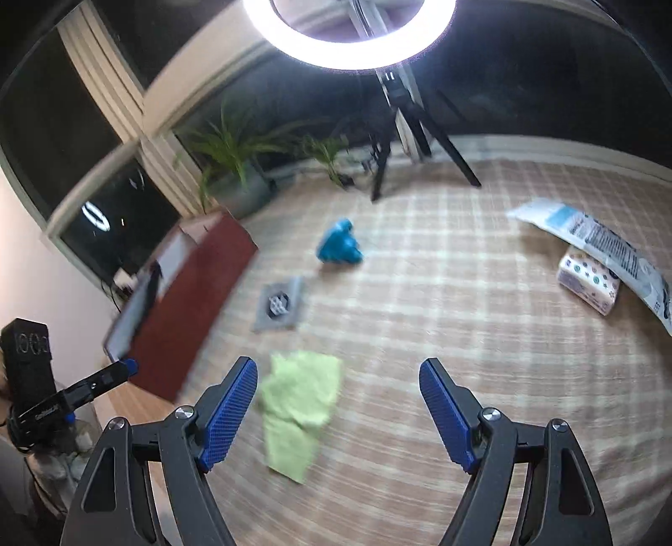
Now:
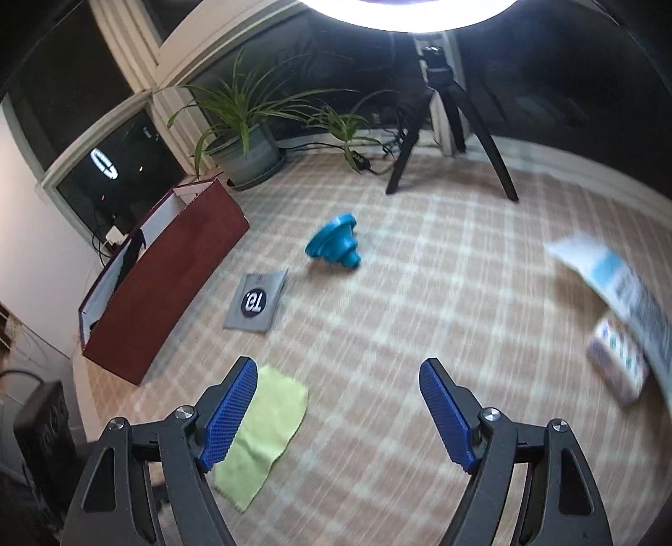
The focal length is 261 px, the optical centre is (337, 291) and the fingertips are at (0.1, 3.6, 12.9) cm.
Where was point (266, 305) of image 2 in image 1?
[289, 304]
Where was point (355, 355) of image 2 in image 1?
[373, 326]
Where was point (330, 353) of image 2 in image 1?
[353, 329]
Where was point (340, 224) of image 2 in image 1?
[340, 228]
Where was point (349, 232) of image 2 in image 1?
[348, 233]
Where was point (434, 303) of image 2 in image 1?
[427, 275]
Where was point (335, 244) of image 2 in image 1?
[339, 245]
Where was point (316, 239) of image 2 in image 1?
[322, 244]
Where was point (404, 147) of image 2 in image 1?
[380, 161]
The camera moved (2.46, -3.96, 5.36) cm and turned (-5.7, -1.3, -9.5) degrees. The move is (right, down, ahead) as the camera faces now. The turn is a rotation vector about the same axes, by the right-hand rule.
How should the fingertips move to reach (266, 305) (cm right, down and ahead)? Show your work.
Same point in image 1: (289, 304)
Lens distortion: small
Without the rotation = (289, 304) rotated by (5.7, 1.3, 9.5) degrees = (296, 271)
Parallax in y = 271 − 305 = -34 px
Pixels from centre = 271 − 291 = -20 px
Depth = (focal length × move down − pixels from centre × move ahead) / parallax = (261 × (-3.96) − (-20) × 5.36) / (-34) = (-1033.56 − (-107.2)) / (-34) = -926.36 / (-34) = 27.2 cm
Right of the camera = (x − centre x) × depth / focal length = (266 − 337) × 27.2 / 261 = -7.4 cm
Down from the camera = (y − centre y) × depth / focal length = (305 − 291) × 27.2 / 261 = 1.5 cm
Offset = (right, down, depth) − fingertips = (-7.4, 1.5, 27.2) − (0.1, 3.6, 12.9) = (-7.5, -2.1, 14.3) cm
Between the fingers? no
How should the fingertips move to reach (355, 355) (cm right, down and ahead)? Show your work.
Same point in image 1: (373, 326)
Lens distortion: small
Without the rotation = (373, 326) rotated by (5.7, 1.3, 9.5) degrees = (375, 306)
Parallax in y = 306 − 355 = -49 px
Pixels from centre = 306 − 291 = 15 px
Depth = (focal length × move down − pixels from centre × move ahead) / parallax = (261 × (-3.96) − 15 × 5.36) / (-49) = (-1033.56 − 80.4) / (-49) = -1113.96 / (-49) = 22.7 cm
Right of the camera ≈ 1.6 cm
Down from the camera ≈ 5.8 cm
Offset = (right, down, depth) − fingertips = (1.6, 5.8, 22.7) − (0.1, 3.6, 12.9) = (1.5, 2.2, 9.8) cm
Between the fingers? no
